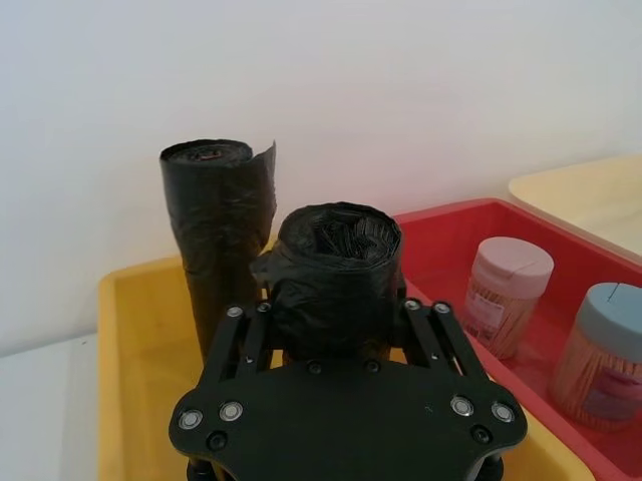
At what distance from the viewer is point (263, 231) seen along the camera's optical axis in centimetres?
21.7

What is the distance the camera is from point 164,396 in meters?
0.265

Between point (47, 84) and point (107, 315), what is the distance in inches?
5.59

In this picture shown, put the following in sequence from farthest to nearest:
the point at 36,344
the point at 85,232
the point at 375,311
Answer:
the point at 36,344, the point at 85,232, the point at 375,311

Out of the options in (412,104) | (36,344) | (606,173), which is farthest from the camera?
(606,173)

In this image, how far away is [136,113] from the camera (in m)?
0.264

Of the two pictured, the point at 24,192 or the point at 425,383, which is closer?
the point at 425,383

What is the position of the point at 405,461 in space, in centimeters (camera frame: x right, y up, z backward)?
(2.0, -5.2, -9.3)

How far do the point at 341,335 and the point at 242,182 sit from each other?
0.092m

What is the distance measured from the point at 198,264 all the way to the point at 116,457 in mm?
93

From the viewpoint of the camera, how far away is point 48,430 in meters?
0.247

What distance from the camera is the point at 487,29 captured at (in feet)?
1.233

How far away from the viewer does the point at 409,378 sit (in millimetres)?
116

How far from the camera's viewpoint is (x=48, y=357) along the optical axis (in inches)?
11.67

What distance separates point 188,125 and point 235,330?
19.2 centimetres

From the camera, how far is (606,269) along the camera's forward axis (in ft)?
0.998

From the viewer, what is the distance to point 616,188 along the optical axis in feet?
1.796

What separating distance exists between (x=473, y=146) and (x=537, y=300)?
0.224 m

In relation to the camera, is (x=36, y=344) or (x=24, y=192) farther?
(x=36, y=344)

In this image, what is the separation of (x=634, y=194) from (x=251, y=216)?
61.1 cm

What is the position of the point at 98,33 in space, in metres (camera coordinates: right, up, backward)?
(-0.133, 0.125, -0.235)

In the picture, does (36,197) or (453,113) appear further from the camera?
(453,113)

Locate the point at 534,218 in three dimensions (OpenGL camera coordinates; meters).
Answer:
(0.197, 0.020, -0.360)
